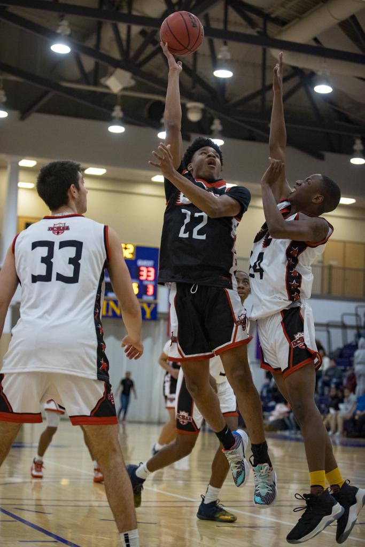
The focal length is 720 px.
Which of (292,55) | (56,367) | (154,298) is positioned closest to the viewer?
(56,367)

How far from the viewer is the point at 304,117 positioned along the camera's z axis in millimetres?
26094

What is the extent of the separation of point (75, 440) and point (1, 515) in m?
9.85

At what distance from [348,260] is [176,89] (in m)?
24.3

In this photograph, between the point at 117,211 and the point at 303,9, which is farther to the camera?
the point at 117,211

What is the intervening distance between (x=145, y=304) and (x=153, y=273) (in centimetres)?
147

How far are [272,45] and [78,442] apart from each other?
949 centimetres

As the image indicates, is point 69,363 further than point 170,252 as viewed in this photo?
No

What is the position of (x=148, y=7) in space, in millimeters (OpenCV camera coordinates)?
(-852, -6739, 18094)

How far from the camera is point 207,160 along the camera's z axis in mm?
5102

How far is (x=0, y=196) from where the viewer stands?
24.6 m

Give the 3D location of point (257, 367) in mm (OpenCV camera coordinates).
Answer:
(2622, 3286, 25062)

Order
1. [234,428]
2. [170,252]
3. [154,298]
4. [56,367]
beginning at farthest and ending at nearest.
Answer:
[154,298]
[234,428]
[170,252]
[56,367]

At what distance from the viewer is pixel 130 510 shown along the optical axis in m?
3.45

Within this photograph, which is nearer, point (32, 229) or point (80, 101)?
point (32, 229)

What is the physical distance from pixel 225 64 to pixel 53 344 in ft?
47.3

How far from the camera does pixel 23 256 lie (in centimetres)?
372

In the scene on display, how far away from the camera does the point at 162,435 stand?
33.9 ft

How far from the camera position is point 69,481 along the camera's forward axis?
25.4 feet

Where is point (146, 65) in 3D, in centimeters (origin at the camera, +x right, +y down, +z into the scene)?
(-116, -664, 2288)

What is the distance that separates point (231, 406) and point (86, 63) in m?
17.7

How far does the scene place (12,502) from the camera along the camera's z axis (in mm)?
5961

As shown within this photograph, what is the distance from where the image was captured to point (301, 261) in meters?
4.88
